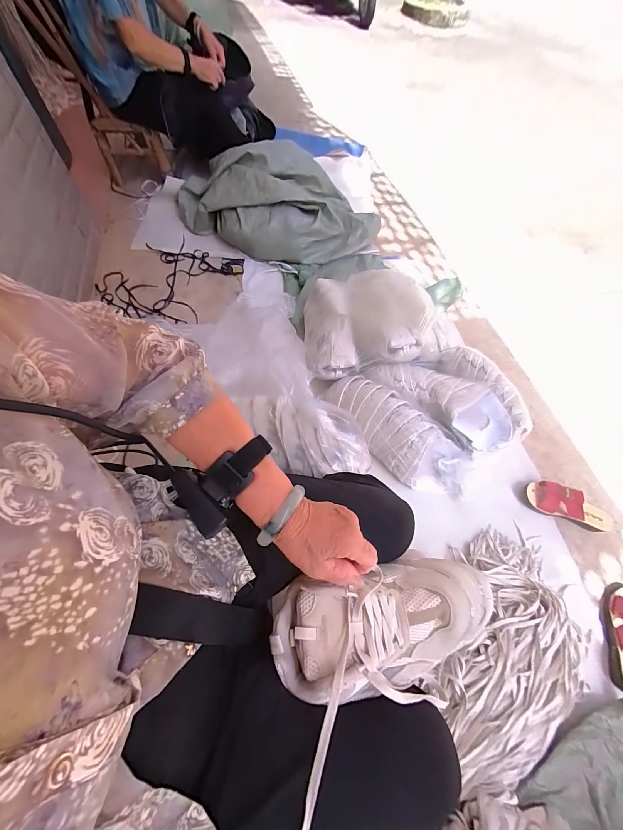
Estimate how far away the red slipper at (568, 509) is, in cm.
83.1
